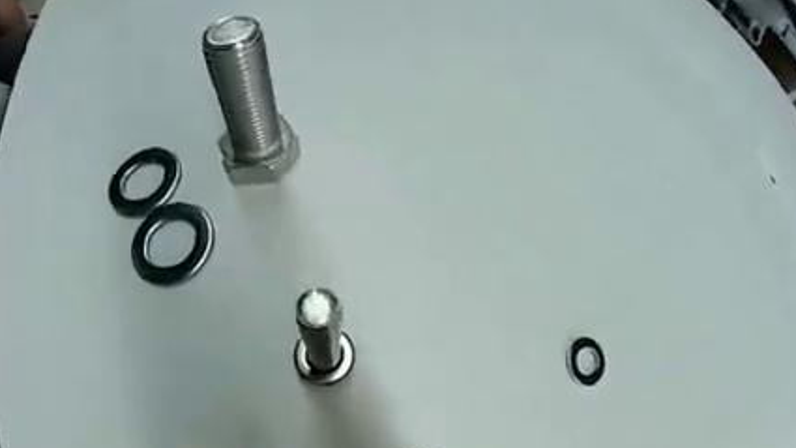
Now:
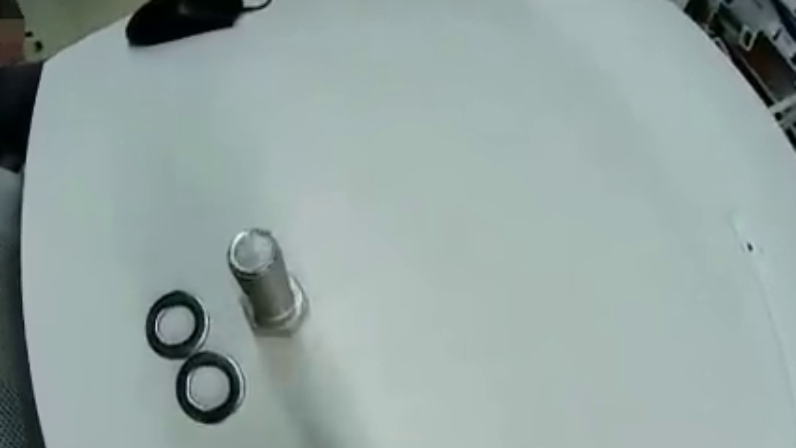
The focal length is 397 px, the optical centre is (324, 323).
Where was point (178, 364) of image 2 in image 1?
[140, 220]
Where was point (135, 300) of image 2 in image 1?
[107, 169]
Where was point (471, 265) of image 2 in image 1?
[486, 128]
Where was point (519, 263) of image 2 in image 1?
[539, 134]
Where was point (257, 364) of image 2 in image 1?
[232, 214]
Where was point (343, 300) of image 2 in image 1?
[340, 149]
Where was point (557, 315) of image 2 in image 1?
[587, 189]
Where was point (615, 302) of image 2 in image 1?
[647, 191]
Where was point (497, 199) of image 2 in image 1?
[509, 78]
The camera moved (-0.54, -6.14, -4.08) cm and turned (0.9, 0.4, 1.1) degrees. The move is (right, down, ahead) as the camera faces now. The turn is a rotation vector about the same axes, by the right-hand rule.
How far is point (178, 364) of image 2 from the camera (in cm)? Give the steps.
Same point in image 1: (140, 220)
Lens distortion: too large to triangulate
Estimated depth ≈ 19.5 cm
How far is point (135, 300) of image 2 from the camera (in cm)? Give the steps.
Same point in image 1: (107, 169)
Lens distortion: too large to triangulate
Estimated depth ≈ 20.4 cm
